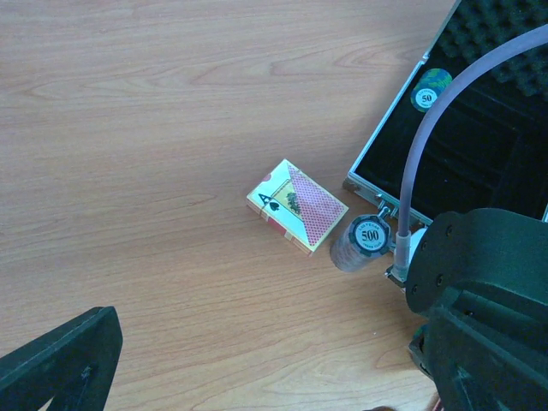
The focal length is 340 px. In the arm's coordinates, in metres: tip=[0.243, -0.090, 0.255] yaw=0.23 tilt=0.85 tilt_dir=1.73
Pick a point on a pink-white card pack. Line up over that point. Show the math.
Pink-white card pack: pixel (297, 205)
Where the gripper would land: (253, 346)
Gap right in the picture ≈ 0.043 m
Gap up in the picture ≈ 0.137 m
Picture right, in the arm's axes = (cos(yaw), sin(yaw)) = (cos(0.23), sin(0.23)) = (0.974, 0.228)
Picture up, in the arm's axes = (-sin(yaw), cos(yaw)) = (-0.228, 0.974)
Move = gap right * picture right + gap up * picture up = 0.043 * (0.974, 0.228) + 0.137 * (-0.228, 0.974) = (0.011, 0.143) m
Goal = tip + move = (0.243, -0.090) + (0.011, 0.143) = (0.254, 0.053) m
Length of the move = sqrt(0.011^2 + 0.143^2) = 0.143 m
Lined up before the move (within 0.02 m)? 0.143 >= 0.02, so no
